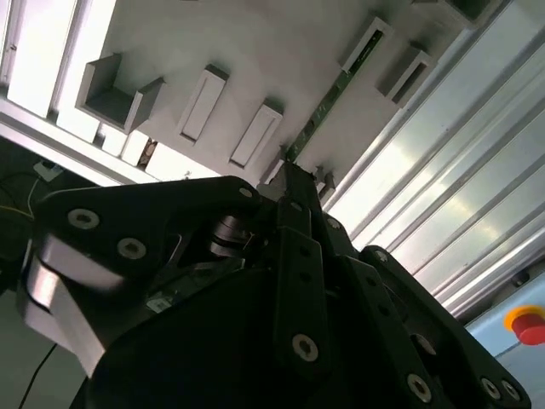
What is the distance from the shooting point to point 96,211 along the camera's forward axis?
0.08 m

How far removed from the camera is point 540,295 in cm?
30.5

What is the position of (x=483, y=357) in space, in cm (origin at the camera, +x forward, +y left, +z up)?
(9.1, -5.8, -4.2)

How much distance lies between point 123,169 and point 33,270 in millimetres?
240

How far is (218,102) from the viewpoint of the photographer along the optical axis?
25.4 cm

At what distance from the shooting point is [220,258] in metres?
0.11

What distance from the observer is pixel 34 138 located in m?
0.29

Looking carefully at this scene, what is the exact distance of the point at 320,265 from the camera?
0.309ft

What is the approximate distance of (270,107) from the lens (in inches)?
9.72

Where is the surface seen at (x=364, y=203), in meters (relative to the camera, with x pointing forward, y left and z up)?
(0.304, -0.084, -0.001)

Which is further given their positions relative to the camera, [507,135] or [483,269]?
[483,269]

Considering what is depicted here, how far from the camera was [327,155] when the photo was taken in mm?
274

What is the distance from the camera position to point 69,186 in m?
1.25

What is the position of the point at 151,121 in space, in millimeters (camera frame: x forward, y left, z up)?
(266, 95, 64)

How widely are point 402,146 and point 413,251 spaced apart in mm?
113

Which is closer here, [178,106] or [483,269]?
[178,106]

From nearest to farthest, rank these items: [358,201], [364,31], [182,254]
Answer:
[182,254], [364,31], [358,201]

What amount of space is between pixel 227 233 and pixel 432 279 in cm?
30.4

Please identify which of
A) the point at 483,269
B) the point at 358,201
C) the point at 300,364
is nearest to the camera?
the point at 300,364

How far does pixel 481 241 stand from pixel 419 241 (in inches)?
2.30

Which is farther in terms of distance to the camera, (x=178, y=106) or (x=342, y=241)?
(x=178, y=106)

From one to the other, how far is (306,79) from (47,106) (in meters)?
0.21
